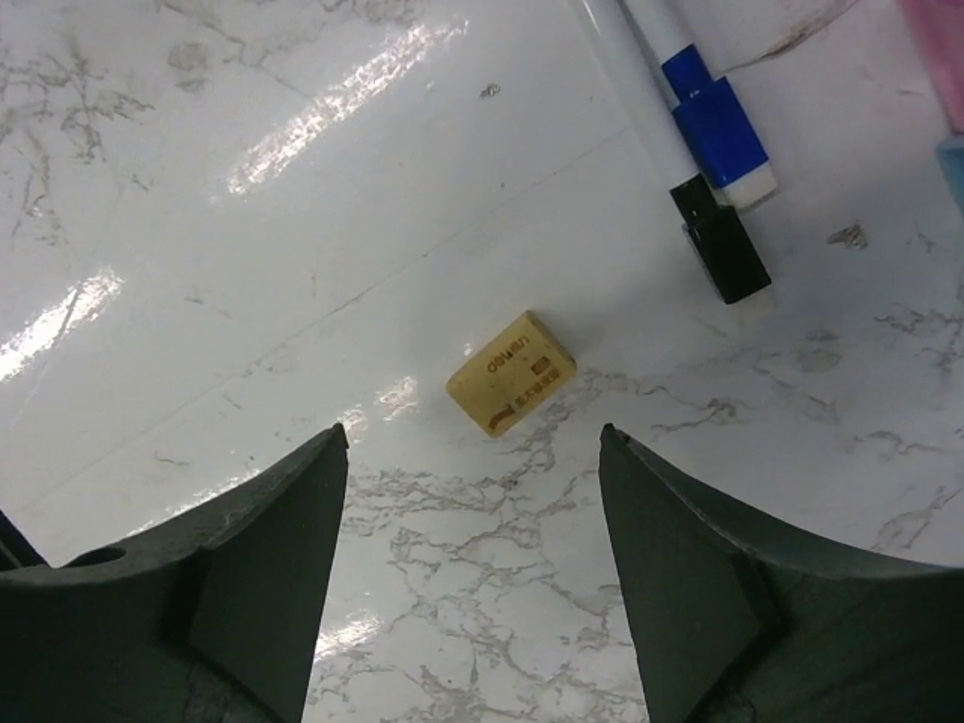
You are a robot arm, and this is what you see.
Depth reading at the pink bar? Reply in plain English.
Somewhere near 13.9 cm.

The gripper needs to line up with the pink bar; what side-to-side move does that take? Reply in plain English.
Close to 11.3 cm right.

